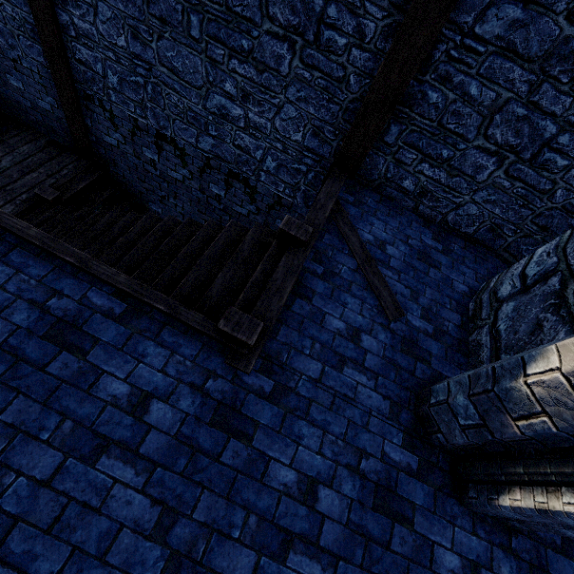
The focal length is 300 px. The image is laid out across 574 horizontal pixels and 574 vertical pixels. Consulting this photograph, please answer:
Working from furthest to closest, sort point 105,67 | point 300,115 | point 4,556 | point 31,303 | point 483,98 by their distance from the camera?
point 105,67
point 300,115
point 483,98
point 31,303
point 4,556

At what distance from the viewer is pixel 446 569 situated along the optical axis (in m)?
2.45

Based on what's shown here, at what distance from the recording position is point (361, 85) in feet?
12.4

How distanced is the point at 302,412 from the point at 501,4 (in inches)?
169

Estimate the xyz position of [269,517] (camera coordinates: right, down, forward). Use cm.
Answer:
(-13, 170, 228)

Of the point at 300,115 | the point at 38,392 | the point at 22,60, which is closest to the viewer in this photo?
the point at 38,392

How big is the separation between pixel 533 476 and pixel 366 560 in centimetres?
136

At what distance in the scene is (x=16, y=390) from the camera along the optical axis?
223 centimetres

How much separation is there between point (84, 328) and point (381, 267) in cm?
329

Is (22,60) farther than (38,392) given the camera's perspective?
Yes

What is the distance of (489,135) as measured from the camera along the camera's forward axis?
3667 millimetres

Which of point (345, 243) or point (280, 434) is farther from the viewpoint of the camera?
point (345, 243)

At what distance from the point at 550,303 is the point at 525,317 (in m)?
0.27

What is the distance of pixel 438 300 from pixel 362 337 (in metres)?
1.35

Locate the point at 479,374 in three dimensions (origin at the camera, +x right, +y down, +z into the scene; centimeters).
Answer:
(156, 71, 247)

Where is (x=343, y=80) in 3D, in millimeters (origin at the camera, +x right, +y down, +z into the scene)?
(722, -2634, 3815)

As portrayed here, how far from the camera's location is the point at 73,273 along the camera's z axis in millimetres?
2761

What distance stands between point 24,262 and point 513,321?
477cm

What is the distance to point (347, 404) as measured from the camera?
9.47 ft

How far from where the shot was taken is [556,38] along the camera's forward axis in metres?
2.88

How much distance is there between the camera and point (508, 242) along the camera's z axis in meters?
4.59

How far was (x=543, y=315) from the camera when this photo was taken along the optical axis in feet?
9.52

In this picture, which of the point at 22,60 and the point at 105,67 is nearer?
the point at 105,67
